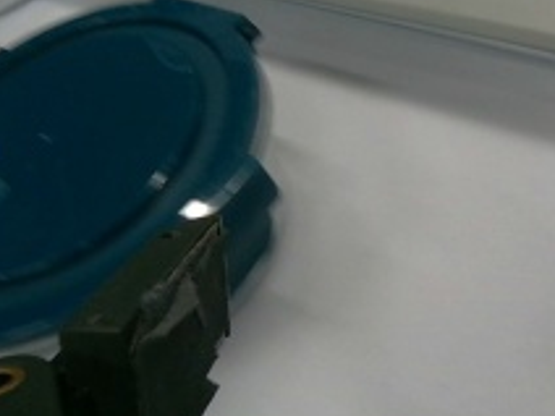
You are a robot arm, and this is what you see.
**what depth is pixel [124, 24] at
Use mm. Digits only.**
238

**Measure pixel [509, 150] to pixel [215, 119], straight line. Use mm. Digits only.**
118

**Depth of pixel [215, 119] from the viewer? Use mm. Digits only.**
187

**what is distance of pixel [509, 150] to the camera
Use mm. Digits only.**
221

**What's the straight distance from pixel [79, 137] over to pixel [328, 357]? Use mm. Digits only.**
113

